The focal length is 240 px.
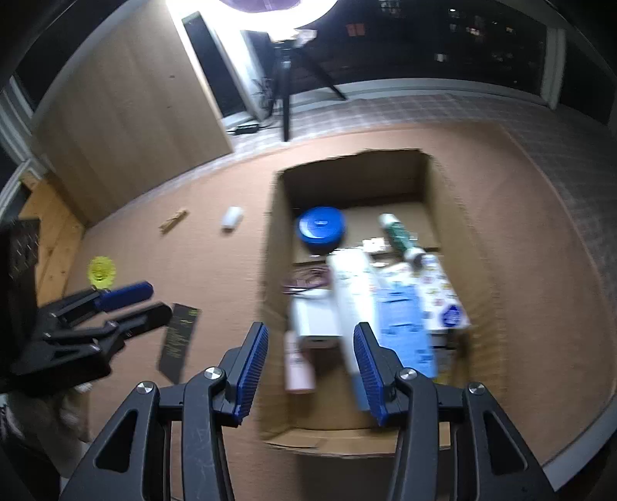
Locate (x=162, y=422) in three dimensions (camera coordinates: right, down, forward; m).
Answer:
(-0.053, 0.056, 0.060)

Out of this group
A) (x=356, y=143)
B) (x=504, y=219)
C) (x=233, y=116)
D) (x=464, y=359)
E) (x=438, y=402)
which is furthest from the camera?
(x=233, y=116)

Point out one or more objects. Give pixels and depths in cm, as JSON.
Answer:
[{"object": "blue lid", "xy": [321, 227], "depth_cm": 24.7}, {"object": "cardboard box", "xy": [455, 216], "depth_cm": 18.2}]

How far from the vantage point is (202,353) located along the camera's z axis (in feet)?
0.780

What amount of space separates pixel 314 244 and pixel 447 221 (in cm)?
13.6

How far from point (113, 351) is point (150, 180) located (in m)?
0.491

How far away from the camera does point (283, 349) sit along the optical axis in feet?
0.635

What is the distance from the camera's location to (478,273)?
15.3 centimetres

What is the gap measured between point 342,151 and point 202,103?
0.920 feet

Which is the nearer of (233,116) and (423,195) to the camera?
(423,195)

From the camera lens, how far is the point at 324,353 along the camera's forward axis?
0.202 meters

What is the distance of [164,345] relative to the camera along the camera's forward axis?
255mm

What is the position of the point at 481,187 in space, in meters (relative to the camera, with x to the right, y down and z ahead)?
(0.231, -0.108, 0.245)

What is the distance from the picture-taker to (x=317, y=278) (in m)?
0.238

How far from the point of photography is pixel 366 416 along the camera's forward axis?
6.65 inches

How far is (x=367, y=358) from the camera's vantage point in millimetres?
91

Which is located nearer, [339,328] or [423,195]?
[339,328]
